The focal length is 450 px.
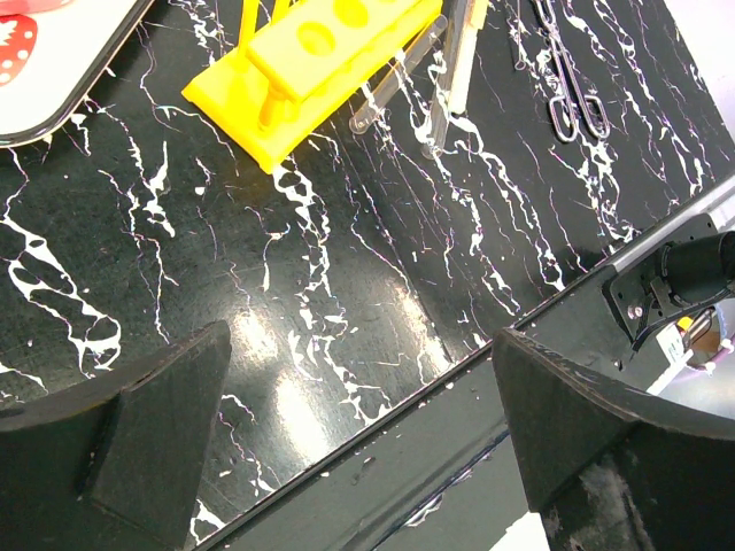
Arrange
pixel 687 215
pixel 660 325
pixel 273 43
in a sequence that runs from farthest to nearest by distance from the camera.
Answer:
pixel 687 215 > pixel 660 325 > pixel 273 43

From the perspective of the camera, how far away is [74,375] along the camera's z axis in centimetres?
25.1

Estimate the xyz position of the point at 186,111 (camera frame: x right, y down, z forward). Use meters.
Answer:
(-0.124, -0.114, 0.302)

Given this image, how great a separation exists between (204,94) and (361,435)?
255mm

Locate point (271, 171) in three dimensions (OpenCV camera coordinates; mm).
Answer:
(-69, -77, 316)

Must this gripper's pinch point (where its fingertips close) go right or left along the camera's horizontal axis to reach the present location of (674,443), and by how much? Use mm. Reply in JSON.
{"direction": "right", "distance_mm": 46}

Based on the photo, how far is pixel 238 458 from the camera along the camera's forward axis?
10.92 inches

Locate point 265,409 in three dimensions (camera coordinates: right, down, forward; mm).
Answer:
(-67, 84, 289)

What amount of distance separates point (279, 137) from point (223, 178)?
0.157 ft

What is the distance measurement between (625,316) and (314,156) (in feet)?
1.05

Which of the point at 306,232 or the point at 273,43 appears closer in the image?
the point at 273,43

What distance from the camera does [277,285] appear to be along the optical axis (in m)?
0.31

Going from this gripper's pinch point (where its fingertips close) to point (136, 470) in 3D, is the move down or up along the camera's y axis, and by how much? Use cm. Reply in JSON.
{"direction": "down", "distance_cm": 1.8}

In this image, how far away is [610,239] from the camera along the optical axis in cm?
44.5

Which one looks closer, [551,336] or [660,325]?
[551,336]

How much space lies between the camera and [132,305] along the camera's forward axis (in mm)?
269

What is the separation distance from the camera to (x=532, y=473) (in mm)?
116

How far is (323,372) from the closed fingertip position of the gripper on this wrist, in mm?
168

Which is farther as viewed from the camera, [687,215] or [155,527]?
[687,215]

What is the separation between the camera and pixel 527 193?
412 millimetres

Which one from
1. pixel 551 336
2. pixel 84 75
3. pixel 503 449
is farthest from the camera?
pixel 551 336

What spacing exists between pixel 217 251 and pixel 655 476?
27.3 centimetres

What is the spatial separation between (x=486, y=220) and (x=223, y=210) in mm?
217

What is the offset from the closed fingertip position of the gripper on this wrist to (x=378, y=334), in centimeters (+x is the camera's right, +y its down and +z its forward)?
(0.9, 2.1, 17.9)

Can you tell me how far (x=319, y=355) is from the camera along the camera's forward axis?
1.015 ft

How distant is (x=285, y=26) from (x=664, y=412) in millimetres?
246

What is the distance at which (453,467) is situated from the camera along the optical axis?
33.1cm
